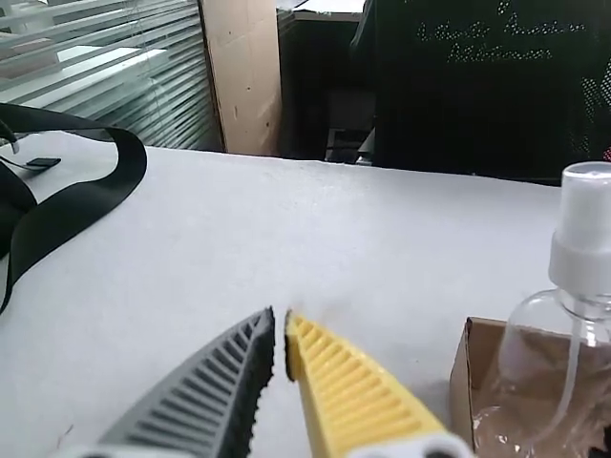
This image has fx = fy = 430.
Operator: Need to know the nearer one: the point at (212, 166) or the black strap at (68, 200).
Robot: Going with the black strap at (68, 200).
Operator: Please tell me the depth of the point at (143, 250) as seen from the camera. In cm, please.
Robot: Depth: 31.0 centimetres.
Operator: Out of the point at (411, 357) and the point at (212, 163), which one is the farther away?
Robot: The point at (212, 163) is more distant.
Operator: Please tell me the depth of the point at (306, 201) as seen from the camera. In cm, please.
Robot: Somewhere near 35.9 centimetres.
